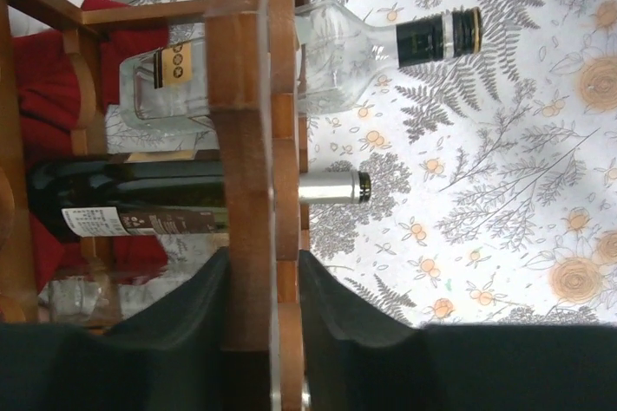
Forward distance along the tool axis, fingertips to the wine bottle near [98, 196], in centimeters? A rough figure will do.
12
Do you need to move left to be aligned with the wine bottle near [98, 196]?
yes
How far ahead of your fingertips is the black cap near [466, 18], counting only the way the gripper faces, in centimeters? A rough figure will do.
16
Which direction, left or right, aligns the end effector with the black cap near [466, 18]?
right
